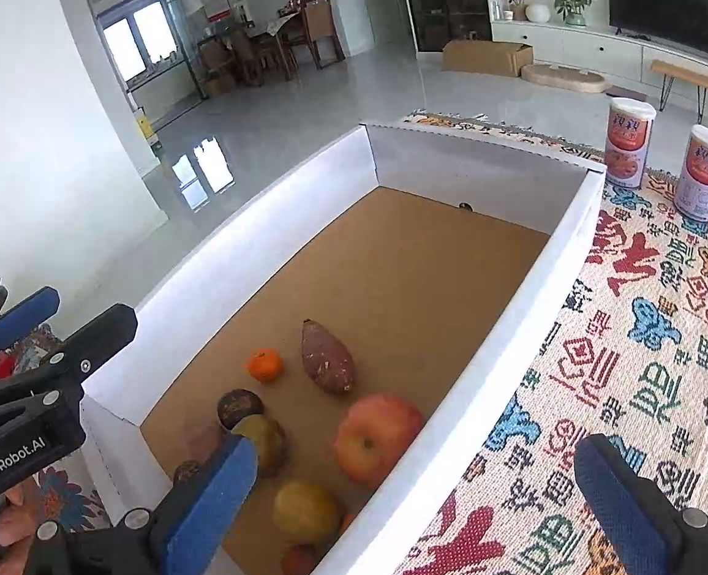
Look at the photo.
> How far does point [140, 210] lie from the point of view of this shot?
A) 1838 mm B) 3494 mm C) 967 mm D) 6642 mm
A
> From where the camera stands, is point [361, 435] or point [158, 465] closer?
A) point [158, 465] B) point [361, 435]
B
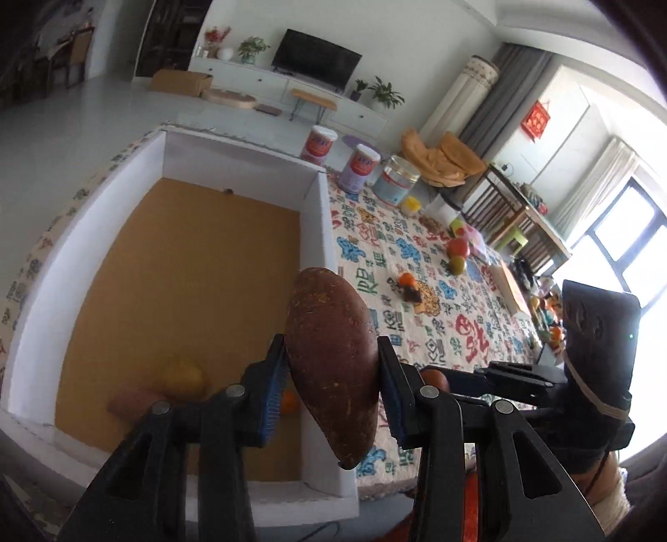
> How far does point [346, 326] lie from the point of view of this shot?
A) 54 mm B) 204 mm C) 105 mm D) 28 mm
C
> From where the camera stands, is point [217, 111] or point [302, 417] closer?
A) point [302, 417] B) point [217, 111]
A
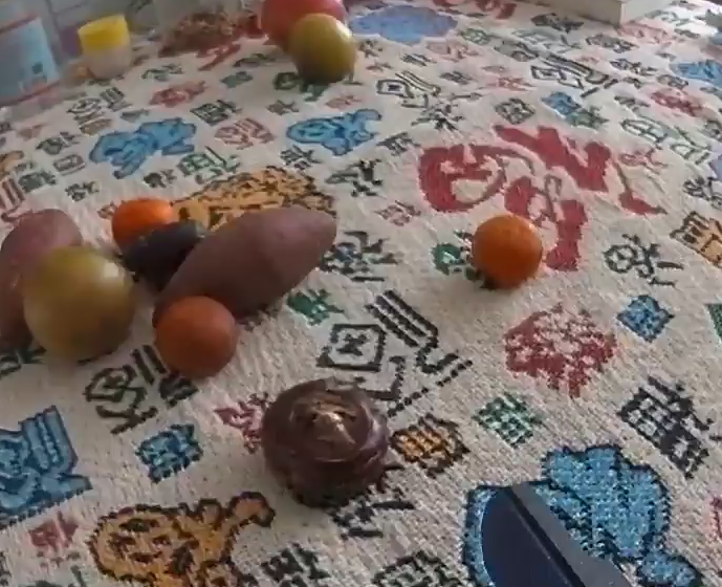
> How far does point [113, 68] lie from the point of view of this shot?
A) 524 mm B) 1991 mm C) 818 mm D) 1276 mm
A
> From where the camera stands, is point [82, 173] or point [677, 438] closer?
A) point [677, 438] B) point [82, 173]
A
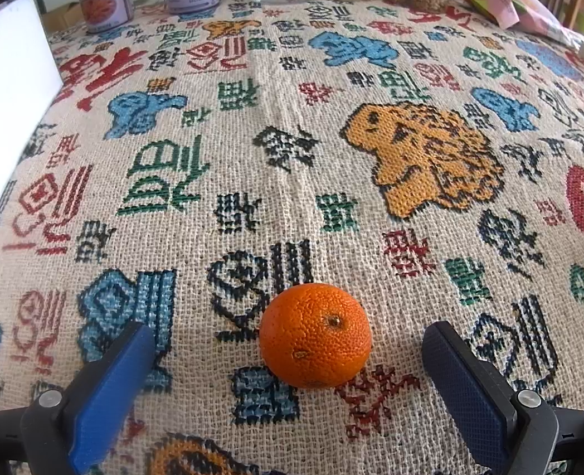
> How far does point [113, 289] lie from the point of view of this shot?
A) 80 mm B) 196 mm C) 51 mm D) 125 mm
D
> From where the camera stands, is point [37, 114] or point [341, 216] closer?
A) point [37, 114] B) point [341, 216]
B
